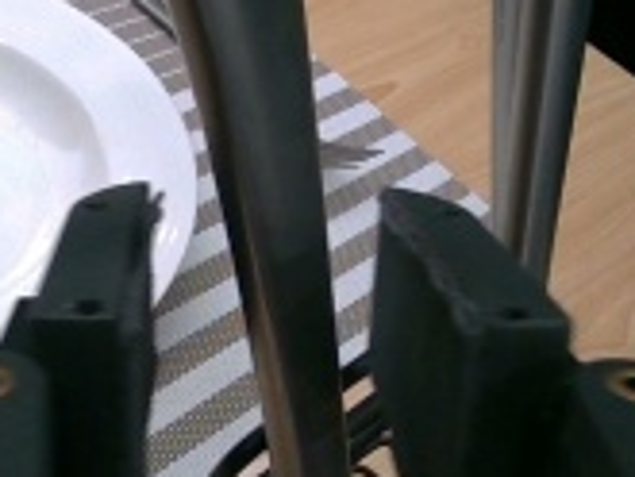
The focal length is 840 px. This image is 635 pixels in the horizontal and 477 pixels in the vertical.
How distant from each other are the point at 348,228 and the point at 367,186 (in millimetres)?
29

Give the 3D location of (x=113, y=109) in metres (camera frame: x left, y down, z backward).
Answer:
(0.076, -0.048, -0.303)

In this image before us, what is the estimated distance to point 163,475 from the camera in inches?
9.83

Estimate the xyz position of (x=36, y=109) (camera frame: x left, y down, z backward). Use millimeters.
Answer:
(107, -49, -310)

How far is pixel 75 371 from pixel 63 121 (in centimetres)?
24.9

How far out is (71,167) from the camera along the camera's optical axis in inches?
11.85

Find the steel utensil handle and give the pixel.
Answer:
(255, 194)

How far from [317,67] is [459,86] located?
0.08 meters

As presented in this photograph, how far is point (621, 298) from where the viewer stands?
0.38m

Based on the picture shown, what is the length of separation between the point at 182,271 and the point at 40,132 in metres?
0.08

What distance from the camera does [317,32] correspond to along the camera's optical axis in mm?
433

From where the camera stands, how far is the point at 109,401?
0.250ft

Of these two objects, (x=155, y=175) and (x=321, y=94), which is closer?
(x=155, y=175)

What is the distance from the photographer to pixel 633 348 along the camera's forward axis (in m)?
0.36

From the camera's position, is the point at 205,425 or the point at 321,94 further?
the point at 321,94

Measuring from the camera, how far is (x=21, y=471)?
0.06 meters

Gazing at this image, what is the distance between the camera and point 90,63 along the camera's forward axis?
0.31 meters
